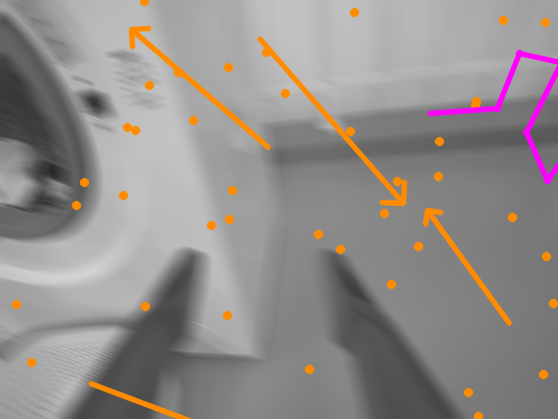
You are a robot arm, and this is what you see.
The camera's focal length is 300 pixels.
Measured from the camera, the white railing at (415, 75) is 100.6 centimetres away.
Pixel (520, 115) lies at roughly 98.8 centimetres from the camera.
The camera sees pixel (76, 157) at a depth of 31.6 centimetres.
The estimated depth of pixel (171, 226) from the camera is 34.5 centimetres.
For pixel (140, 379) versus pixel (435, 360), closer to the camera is pixel (140, 379).
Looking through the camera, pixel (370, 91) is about 111.9 centimetres away.
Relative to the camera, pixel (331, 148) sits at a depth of 102.3 centimetres.
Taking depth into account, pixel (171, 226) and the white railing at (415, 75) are 98.0 centimetres apart.
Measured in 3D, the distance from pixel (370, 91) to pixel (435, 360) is 91.5 centimetres.
